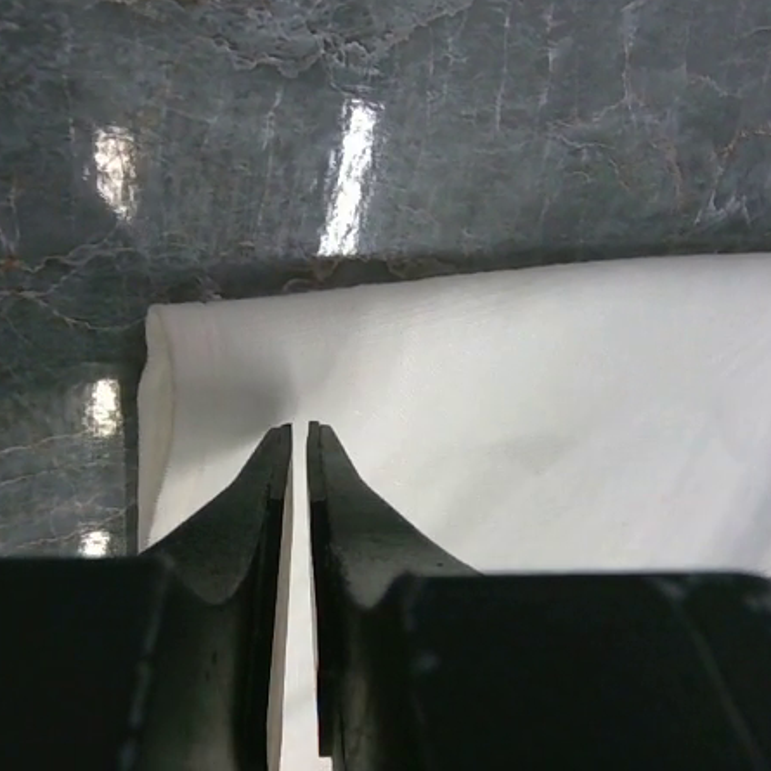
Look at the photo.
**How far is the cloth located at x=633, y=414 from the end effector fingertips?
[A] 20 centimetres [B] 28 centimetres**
A

